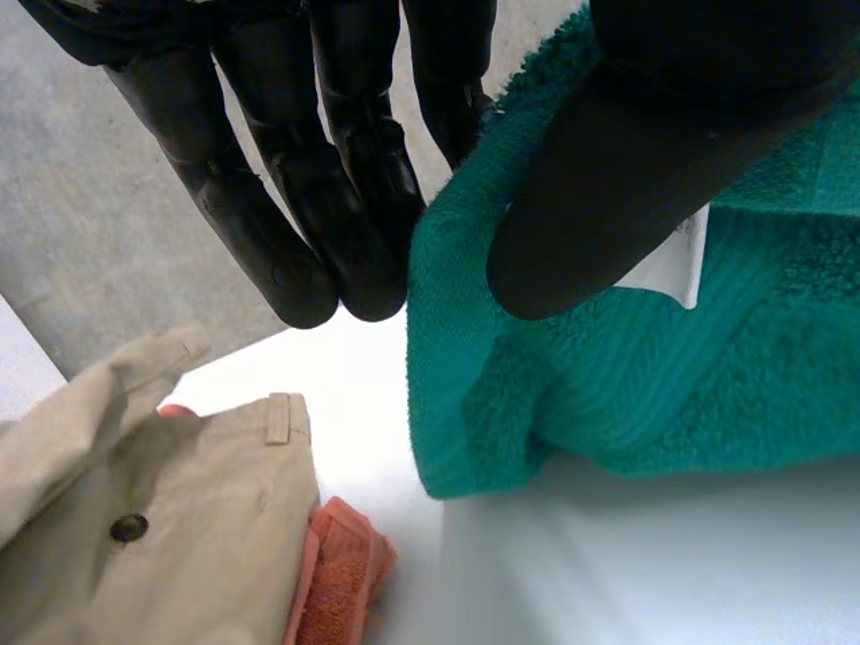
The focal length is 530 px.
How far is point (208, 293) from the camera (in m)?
0.589
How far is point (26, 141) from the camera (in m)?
0.497
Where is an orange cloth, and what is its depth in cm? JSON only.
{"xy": [343, 571], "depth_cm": 23.0}
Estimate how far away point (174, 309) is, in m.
0.585
